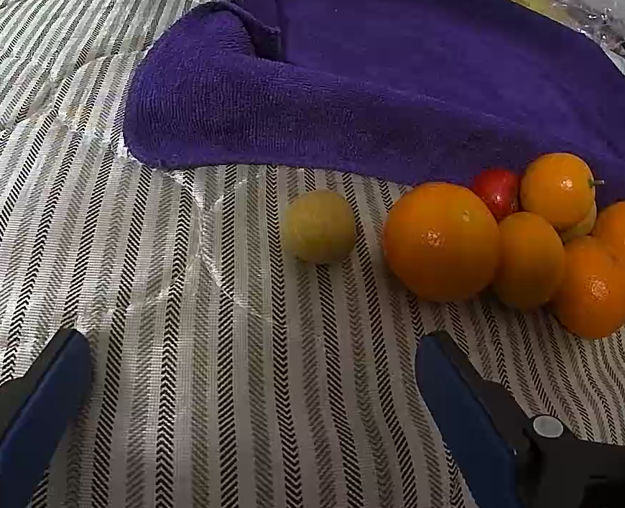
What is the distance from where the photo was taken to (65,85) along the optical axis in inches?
6.69

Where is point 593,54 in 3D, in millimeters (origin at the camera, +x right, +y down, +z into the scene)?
(266, -172, 315)

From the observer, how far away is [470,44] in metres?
0.29

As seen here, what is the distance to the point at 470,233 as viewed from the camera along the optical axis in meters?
0.13

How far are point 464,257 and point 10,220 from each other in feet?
0.49

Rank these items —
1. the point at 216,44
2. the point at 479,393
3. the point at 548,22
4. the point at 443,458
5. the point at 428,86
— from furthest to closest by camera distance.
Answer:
the point at 548,22 → the point at 428,86 → the point at 216,44 → the point at 443,458 → the point at 479,393

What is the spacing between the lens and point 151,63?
14.2 cm

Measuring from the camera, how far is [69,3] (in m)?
0.21

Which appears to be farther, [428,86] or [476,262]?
[428,86]

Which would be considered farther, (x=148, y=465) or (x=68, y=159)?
(x=68, y=159)

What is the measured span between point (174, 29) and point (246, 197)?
7.2cm

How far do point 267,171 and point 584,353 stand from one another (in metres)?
0.15

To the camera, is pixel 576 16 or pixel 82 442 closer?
pixel 82 442

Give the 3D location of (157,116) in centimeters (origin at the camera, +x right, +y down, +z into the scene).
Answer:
(-5.4, -4.9, 14.4)

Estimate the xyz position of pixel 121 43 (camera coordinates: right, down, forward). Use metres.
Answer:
(-0.098, -0.109, 0.195)

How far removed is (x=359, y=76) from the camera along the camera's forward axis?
21.6cm

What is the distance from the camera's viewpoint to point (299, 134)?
0.16m

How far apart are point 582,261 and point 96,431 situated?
0.564 feet

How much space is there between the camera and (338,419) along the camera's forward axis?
0.393 feet

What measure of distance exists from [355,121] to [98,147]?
100mm

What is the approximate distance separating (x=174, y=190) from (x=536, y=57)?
1.068 feet

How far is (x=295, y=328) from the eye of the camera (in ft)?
0.43

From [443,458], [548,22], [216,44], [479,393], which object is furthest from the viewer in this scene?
[548,22]
